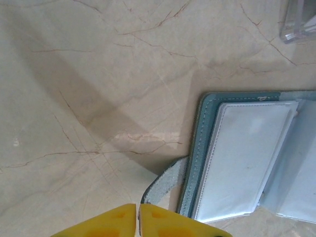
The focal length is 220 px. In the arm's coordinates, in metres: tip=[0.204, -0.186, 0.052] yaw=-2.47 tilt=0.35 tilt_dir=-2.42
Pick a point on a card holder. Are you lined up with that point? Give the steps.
Card holder: pixel (250, 157)
Going straight down, the gripper lands at: (115, 168)
Error right in the picture ≈ 0.089 m
Error up in the picture ≈ -0.005 m (measured parallel to the ground, though from here the point appears above the landing spot)
Picture right, in the arm's axes = (cos(yaw), sin(yaw)) = (cos(-2.47), sin(-2.47)) = (-0.783, -0.622)
Picture up, in the arm's axes = (-sin(yaw), cos(yaw)) = (0.622, -0.783)
Move = error right × picture right + error up × picture up = 0.089 × (-0.783, -0.622) + (-0.005) × (0.622, -0.783) = (-0.073, -0.051) m
Target = tip + move = (0.204, -0.186) + (-0.073, -0.051) = (0.131, -0.237) m
Distance to move = √((-0.073)² + (-0.051)²) = 0.089 m
Lined up (within 0.02 m)? 0.089 ≥ 0.02, so no
